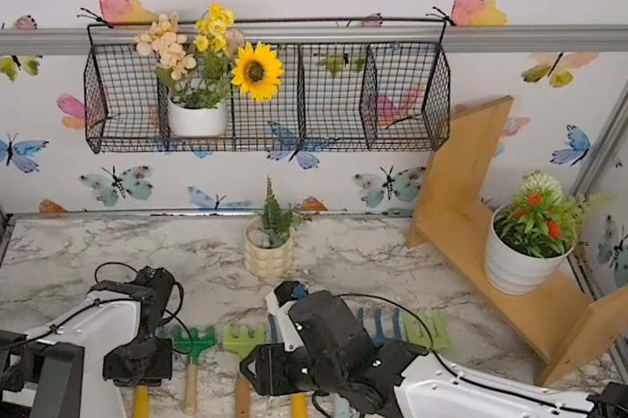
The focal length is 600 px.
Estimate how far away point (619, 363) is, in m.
1.037
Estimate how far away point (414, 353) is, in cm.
63.9
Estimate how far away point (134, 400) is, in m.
0.968
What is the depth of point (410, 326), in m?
1.063
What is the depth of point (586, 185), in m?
1.178
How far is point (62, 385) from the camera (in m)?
0.529
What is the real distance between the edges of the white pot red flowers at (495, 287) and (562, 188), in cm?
18.3
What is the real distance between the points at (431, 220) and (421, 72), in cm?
27.5
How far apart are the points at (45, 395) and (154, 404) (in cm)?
45.7
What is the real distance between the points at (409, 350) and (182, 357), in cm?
47.3
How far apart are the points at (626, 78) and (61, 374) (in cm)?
103.8
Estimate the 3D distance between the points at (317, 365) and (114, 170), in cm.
66.5
